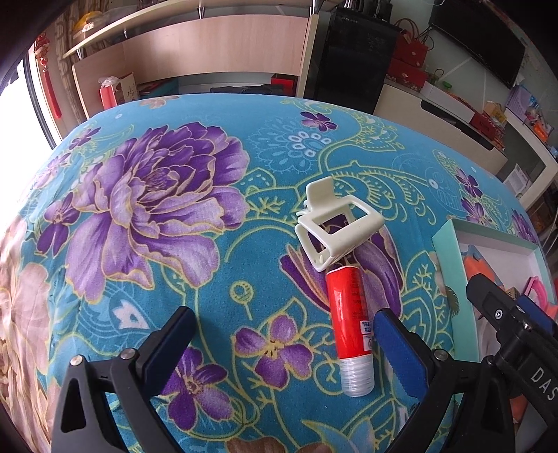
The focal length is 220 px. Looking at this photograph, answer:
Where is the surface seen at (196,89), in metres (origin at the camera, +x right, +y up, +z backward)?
(-0.624, 1.135, -1.149)

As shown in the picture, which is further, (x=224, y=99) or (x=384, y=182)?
(x=224, y=99)

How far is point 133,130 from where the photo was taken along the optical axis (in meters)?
0.20

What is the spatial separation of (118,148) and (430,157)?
0.41 metres

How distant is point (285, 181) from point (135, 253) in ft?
0.42

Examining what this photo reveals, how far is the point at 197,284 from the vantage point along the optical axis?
121mm

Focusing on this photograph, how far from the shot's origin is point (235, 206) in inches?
5.99

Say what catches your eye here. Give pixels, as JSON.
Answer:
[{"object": "clear cap", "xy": [357, 376]}]

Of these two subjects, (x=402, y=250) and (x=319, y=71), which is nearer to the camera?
(x=402, y=250)

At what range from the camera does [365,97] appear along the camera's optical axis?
2.903 ft

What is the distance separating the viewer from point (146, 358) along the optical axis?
2.44 inches

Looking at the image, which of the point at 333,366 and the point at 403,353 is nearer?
the point at 403,353

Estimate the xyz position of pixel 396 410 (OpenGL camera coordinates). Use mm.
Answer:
(71, -104, -90)

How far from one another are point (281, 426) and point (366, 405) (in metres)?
0.05

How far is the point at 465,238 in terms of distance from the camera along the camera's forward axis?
6.15 inches

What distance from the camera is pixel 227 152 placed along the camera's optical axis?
0.18 meters

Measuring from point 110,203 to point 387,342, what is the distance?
0.23 m

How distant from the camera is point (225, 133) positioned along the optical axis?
0.20 meters
